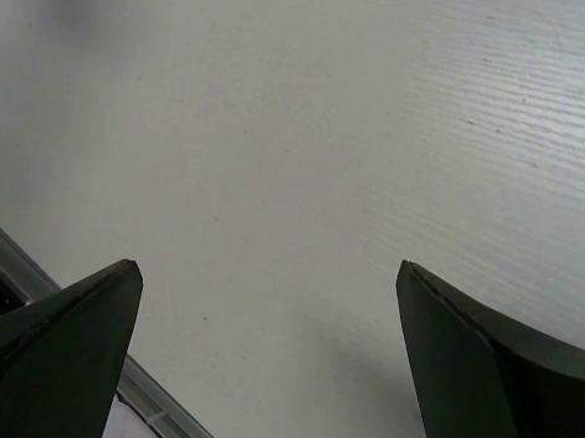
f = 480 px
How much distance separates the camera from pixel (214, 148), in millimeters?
around 335 millimeters
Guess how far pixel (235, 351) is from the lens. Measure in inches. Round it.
around 12 inches
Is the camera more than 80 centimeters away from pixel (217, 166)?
no
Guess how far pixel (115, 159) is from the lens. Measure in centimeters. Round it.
around 40 centimeters
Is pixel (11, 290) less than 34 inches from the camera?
yes
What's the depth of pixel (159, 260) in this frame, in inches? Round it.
around 14 inches
